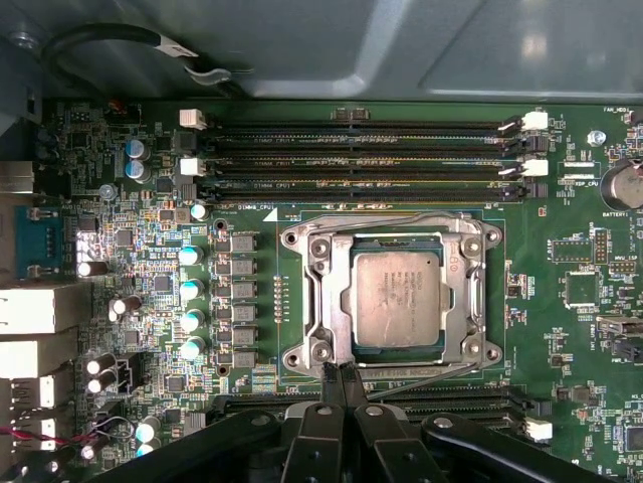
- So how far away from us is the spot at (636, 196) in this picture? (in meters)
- Somewhere near 0.188 m.
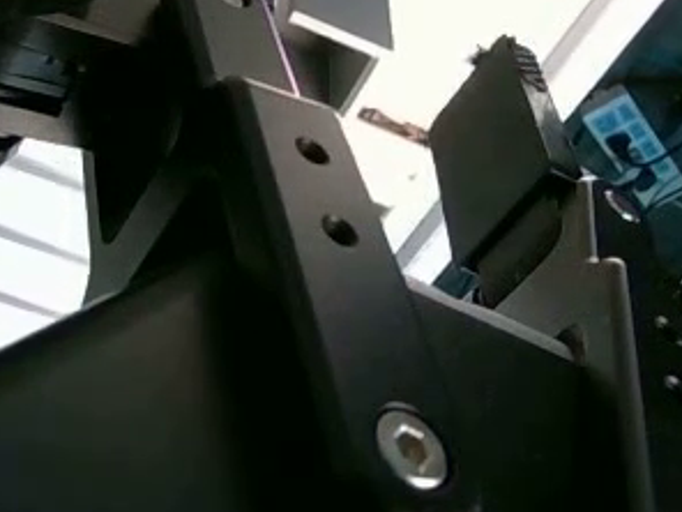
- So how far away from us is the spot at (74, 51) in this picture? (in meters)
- Somewhere near 0.104 m.
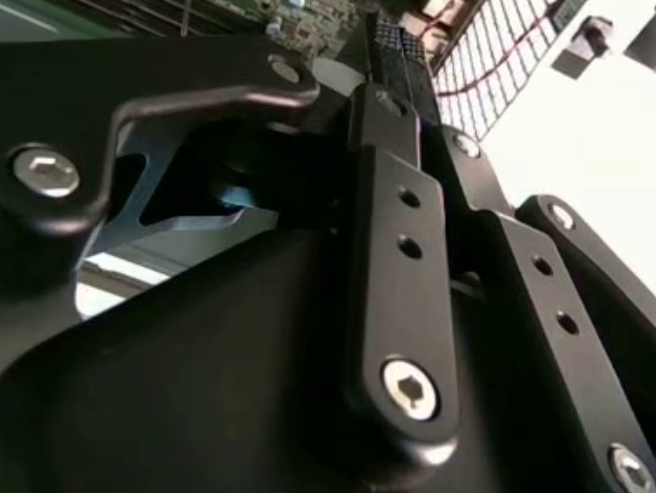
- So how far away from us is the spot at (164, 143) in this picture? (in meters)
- Somewhere near 0.099 m.
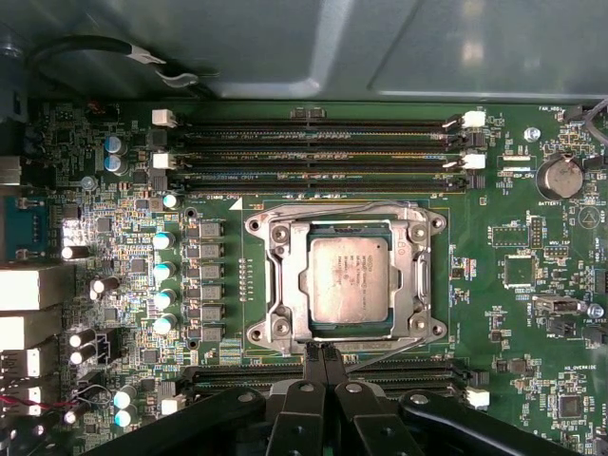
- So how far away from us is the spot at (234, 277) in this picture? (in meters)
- Somewhere near 0.194 m.
